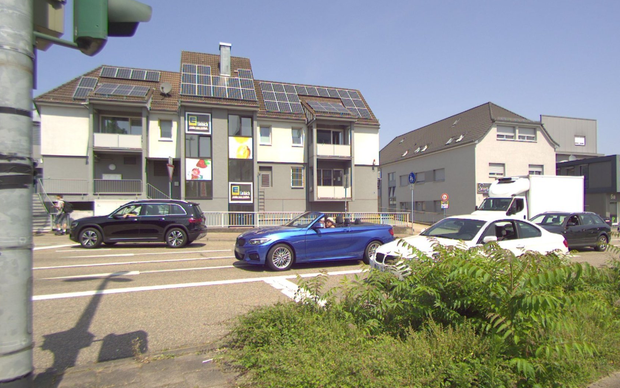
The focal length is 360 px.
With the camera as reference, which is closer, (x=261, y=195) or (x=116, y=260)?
(x=116, y=260)

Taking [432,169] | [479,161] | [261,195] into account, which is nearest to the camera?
[261,195]

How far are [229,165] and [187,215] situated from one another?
578 inches

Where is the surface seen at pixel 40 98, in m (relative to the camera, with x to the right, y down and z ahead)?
(-17.10, -5.78, 23.52)

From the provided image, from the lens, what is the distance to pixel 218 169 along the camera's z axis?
24.5 m

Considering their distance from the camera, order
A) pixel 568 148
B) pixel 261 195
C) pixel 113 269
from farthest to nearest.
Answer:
pixel 568 148 → pixel 261 195 → pixel 113 269

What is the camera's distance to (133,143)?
24.0 metres

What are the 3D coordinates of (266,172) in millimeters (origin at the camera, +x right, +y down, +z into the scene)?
(-3350, -1611, 28161)

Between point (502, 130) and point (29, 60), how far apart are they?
1530 inches

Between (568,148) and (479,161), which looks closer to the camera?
(479,161)

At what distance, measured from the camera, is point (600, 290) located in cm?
499

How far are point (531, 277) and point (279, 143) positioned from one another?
2406 centimetres

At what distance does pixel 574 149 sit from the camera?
157 ft

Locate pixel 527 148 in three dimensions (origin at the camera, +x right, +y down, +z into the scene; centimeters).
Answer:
(2141, -429, 3564)

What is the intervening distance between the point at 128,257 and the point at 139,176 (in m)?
17.2

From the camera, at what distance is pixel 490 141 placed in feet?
113

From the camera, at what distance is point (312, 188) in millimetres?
27530

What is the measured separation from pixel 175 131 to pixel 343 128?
1287 centimetres

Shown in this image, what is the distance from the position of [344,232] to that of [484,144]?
29892mm

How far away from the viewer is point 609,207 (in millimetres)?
38961

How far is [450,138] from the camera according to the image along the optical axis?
3796cm

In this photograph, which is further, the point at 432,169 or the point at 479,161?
the point at 432,169

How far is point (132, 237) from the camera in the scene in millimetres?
12713
